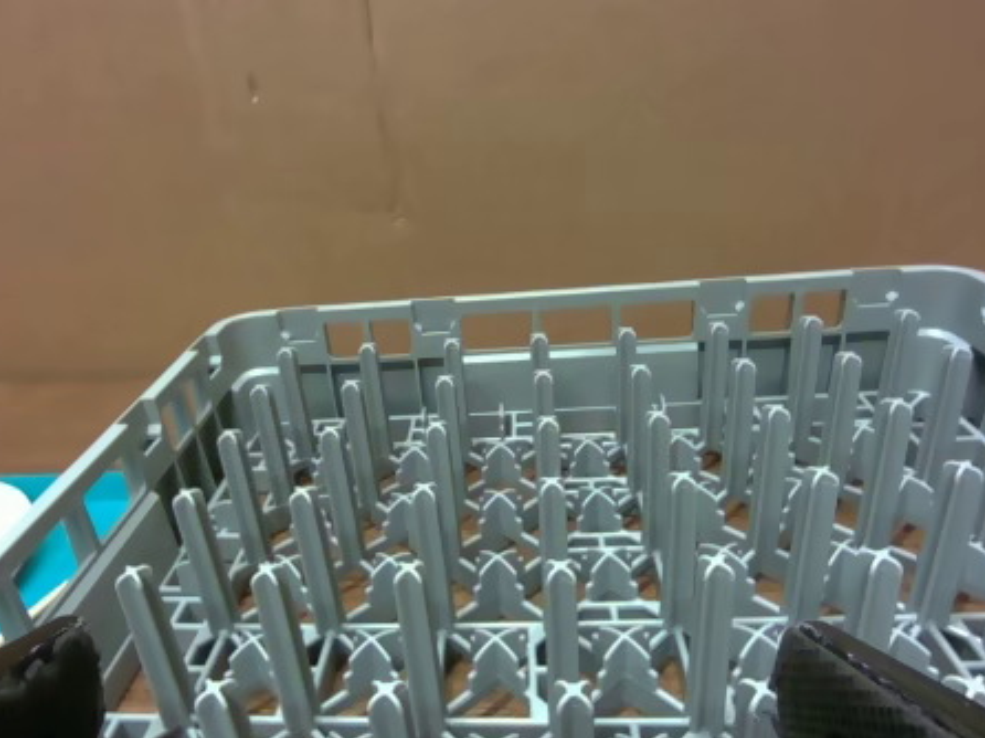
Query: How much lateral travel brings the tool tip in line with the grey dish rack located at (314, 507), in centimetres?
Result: Measured sideways from the fingers, the position of the grey dish rack located at (314, 507) is 6 centimetres to the left.
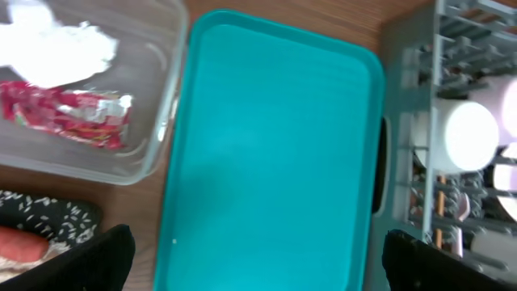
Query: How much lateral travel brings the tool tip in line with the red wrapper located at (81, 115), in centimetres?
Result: Measured sideways from the fingers, the position of the red wrapper located at (81, 115) is 20 centimetres to the left.
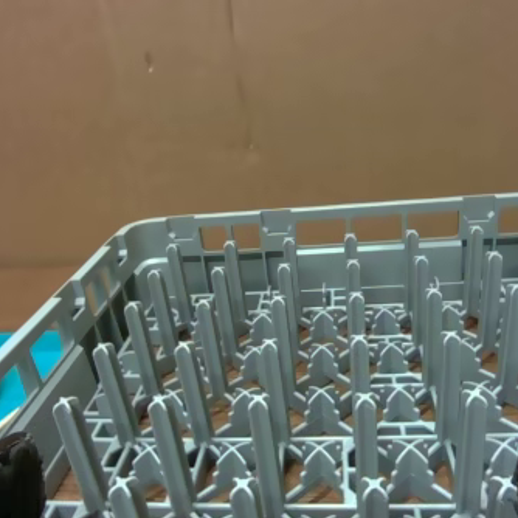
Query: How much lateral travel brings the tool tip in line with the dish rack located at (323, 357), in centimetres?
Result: Measured sideways from the fingers, the position of the dish rack located at (323, 357) is 3 centimetres to the right.
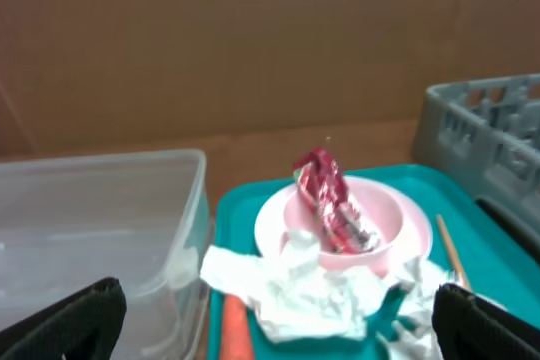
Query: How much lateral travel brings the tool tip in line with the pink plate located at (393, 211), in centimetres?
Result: Measured sideways from the fingers, the position of the pink plate located at (393, 211) is 12 centimetres to the right.
